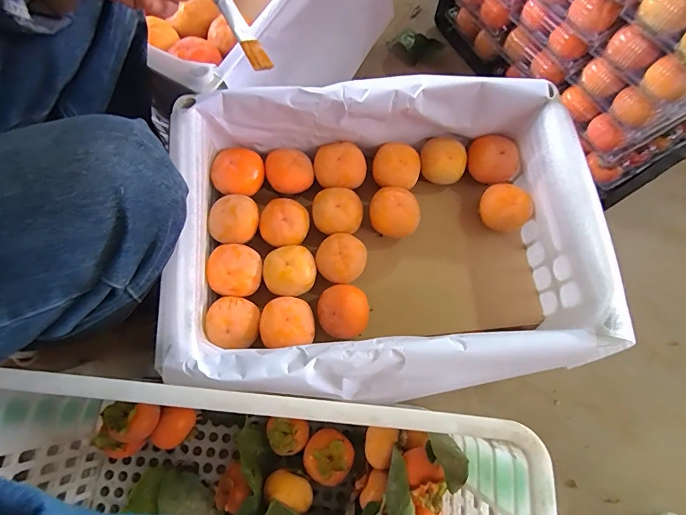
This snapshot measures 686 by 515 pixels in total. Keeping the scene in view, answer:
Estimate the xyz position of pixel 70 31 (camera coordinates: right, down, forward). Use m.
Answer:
(-0.228, -0.190, 0.324)

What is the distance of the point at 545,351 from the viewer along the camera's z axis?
0.344 metres

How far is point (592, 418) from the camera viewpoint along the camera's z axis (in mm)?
548

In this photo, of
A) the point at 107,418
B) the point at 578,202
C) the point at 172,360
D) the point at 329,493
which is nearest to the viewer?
the point at 172,360

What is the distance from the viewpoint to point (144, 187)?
0.909ft

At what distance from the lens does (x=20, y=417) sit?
1.219 feet

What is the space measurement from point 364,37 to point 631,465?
74.3 centimetres

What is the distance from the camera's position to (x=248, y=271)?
1.380 ft

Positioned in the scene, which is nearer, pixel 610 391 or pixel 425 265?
pixel 425 265

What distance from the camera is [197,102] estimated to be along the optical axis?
0.406m

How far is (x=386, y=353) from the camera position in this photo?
0.335m

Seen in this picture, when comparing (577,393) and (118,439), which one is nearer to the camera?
(118,439)

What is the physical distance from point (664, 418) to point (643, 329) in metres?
0.127

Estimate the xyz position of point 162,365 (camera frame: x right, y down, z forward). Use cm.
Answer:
(-15.2, 9.1, 32.6)

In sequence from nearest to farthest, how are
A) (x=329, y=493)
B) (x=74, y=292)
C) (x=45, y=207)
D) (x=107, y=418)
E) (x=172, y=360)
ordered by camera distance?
1. (x=45, y=207)
2. (x=74, y=292)
3. (x=172, y=360)
4. (x=107, y=418)
5. (x=329, y=493)

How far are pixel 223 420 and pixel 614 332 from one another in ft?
1.537

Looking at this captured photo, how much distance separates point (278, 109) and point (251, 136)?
55 mm

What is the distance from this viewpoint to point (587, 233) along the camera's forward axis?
1.238 ft

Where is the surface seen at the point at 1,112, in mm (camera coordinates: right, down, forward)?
(-304, -130, 345)

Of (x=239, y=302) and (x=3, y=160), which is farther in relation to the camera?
(x=239, y=302)

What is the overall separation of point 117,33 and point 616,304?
515 millimetres

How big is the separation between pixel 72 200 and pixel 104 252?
4.1cm

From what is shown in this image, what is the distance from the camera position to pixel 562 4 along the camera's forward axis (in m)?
0.531
